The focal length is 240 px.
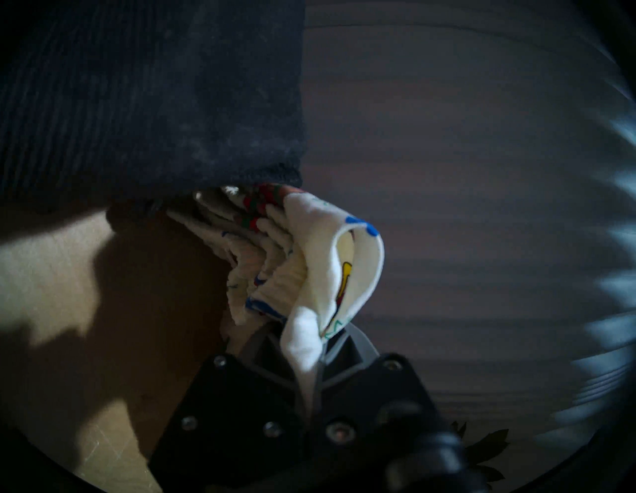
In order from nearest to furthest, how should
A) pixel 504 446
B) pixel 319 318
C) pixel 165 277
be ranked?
pixel 319 318, pixel 165 277, pixel 504 446

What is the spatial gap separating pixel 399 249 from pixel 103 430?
0.876 m

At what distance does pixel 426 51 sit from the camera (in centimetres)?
68.0

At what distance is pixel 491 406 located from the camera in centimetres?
92.5

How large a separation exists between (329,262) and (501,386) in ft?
4.286

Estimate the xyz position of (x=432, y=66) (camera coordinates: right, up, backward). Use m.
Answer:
(0.389, 0.580, -0.693)

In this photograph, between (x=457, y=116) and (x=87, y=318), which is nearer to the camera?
(x=87, y=318)

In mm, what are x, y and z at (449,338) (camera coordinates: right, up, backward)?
(534, -365, -886)

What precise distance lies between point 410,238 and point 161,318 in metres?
0.831

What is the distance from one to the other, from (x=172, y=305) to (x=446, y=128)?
2.951 feet

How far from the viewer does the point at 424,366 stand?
93.7 centimetres

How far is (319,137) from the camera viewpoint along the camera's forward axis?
823 mm

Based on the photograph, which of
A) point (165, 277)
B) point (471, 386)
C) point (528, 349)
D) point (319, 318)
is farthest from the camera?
point (471, 386)

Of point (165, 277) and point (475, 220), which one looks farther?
point (475, 220)

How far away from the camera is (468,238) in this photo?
80.2 centimetres

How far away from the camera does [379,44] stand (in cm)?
70.1

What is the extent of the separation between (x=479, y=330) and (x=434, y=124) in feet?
2.531

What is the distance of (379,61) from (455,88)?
0.263 m

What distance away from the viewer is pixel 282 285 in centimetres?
9.7

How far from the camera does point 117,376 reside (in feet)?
0.349

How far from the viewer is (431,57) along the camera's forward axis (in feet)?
2.242

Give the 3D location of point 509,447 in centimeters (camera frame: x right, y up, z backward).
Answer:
(104.7, -107.7, -93.2)
